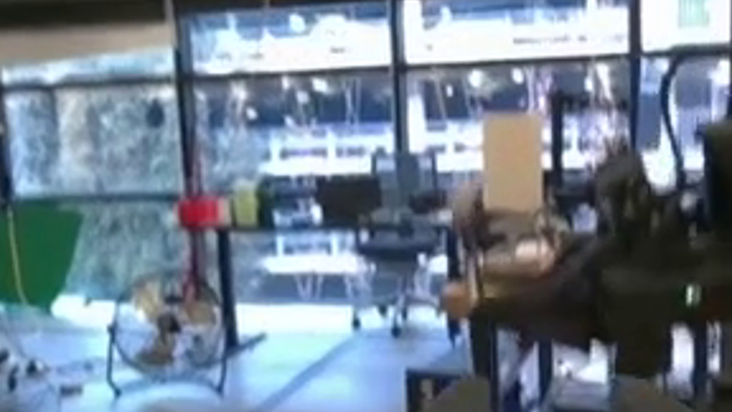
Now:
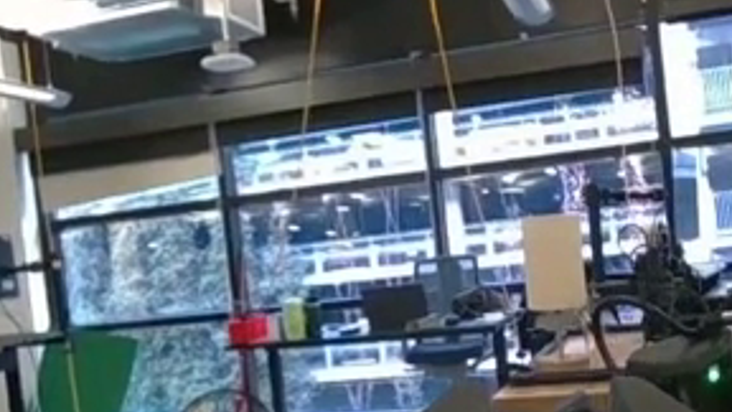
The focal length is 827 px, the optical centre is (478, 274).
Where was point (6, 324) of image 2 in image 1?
out of view
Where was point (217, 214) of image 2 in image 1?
[171, 92]
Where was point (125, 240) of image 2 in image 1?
[74, 111]
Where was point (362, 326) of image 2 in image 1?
[314, 215]
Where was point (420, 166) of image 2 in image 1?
[385, 59]
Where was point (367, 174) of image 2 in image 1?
[330, 62]
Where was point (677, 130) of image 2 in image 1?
[648, 43]
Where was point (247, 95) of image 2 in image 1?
out of view
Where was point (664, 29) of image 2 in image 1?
out of view
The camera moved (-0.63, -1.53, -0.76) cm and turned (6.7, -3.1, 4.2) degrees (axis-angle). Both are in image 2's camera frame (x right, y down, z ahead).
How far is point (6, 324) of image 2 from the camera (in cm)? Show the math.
Match in image 1: out of view, so can't triangulate
Depth by eye ≈ 425.0 cm
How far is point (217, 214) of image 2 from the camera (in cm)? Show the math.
Match in image 1: (171, 92)
Lens distortion: small
Without the rotation = (171, 92) rotated by (-6.7, 3.1, -4.2) degrees = (217, 214)
Parallax in x = 217 - 217 = 0 px, too small to triangulate
Depth by eye ≈ 485.6 cm
